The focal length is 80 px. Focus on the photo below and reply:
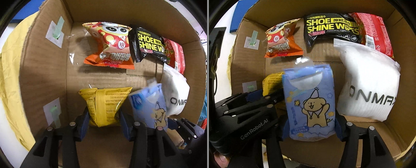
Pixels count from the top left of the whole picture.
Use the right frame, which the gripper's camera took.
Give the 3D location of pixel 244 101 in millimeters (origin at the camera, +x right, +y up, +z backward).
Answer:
(-112, -23, -95)

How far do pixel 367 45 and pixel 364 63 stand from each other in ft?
0.139

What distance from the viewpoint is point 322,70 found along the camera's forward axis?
82mm

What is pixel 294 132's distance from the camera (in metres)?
0.086

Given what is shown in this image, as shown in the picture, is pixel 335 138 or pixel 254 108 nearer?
pixel 254 108

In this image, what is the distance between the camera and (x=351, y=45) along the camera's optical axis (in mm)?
79

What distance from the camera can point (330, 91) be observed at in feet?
0.274

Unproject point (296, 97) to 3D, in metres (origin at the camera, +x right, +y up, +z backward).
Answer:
(-0.017, -0.011, -0.084)

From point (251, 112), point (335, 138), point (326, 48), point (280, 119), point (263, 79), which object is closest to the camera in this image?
point (251, 112)

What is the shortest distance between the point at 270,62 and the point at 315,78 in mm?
150

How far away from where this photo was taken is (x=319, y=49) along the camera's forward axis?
134 mm

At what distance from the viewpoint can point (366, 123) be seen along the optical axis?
0.124m

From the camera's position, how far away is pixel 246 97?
0.100 metres

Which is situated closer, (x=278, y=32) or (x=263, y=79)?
(x=278, y=32)

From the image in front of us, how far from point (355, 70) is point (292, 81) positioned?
0.223 ft

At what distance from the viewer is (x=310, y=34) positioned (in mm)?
112
